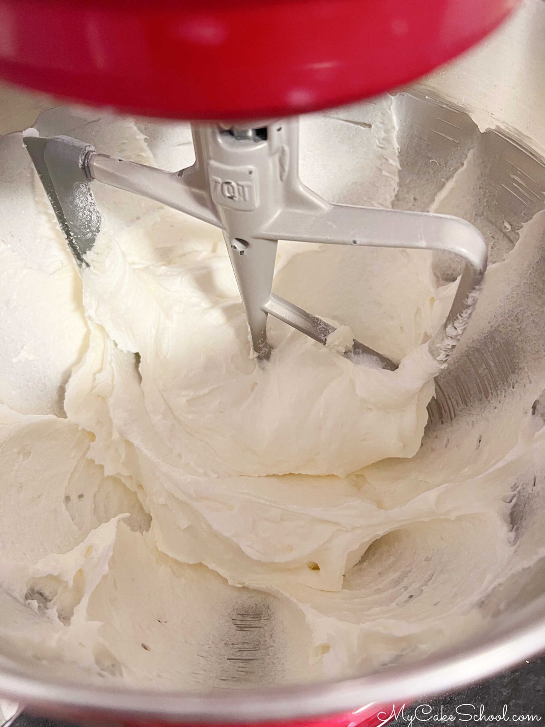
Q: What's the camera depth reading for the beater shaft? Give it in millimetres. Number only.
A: 287
